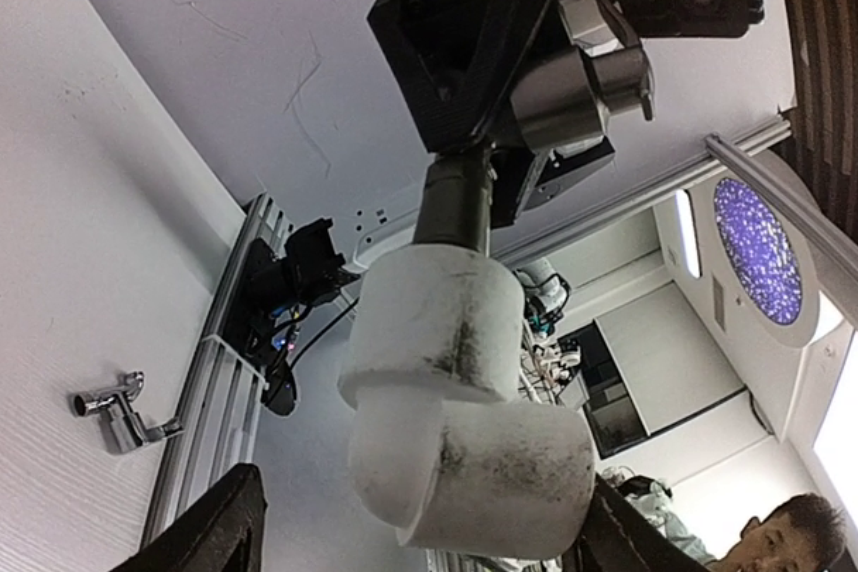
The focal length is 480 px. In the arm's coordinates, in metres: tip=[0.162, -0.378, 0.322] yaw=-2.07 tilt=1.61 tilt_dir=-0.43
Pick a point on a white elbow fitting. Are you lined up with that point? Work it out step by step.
White elbow fitting: pixel (457, 404)
Spot straight below the gripper: (418, 485)
Gap right in the picture ≈ -0.019 m (as if seen from straight overhead; perspective puts the point's pixel right of the landing spot)
Gap up in the picture ≈ -0.002 m
Picture right, in the arm's axes = (cos(yaw), sin(yaw)) = (cos(-2.07), sin(-2.07)) = (-0.479, -0.878)
Picture up, in the arm's axes = (-sin(yaw), cos(yaw)) = (0.878, -0.479)
Move = gap right * picture right + gap up * picture up = -0.019 * (-0.479, -0.878) + (-0.002) * (0.878, -0.479) = (0.007, 0.018) m
New position = tip + move = (0.162, -0.378) + (0.007, 0.018) = (0.169, -0.360) m
Distance to move = sqrt(0.007^2 + 0.018^2) = 0.019 m
Lined up (within 0.02 m)? 0.019 < 0.02, so yes
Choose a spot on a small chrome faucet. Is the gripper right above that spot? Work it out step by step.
Small chrome faucet: pixel (117, 413)
Spot straight below the gripper: (418, 485)
Gap right in the picture ≈ 0.024 m (as if seen from straight overhead; perspective puts the point's pixel left of the landing spot)
Gap up in the picture ≈ 0.182 m
Picture right, in the arm's axes = (cos(yaw), sin(yaw)) = (cos(-2.07), sin(-2.07)) = (-0.479, -0.878)
Picture up, in the arm's axes = (-sin(yaw), cos(yaw)) = (0.878, -0.479)
Move = gap right * picture right + gap up * picture up = 0.024 * (-0.479, -0.878) + 0.182 * (0.878, -0.479) = (0.148, -0.108) m
New position = tip + move = (0.162, -0.378) + (0.148, -0.108) = (0.310, -0.486) m
Distance to move = sqrt(0.148^2 + (-0.108)^2) = 0.183 m
Lined up (within 0.02 m)? 0.183 >= 0.02, so no
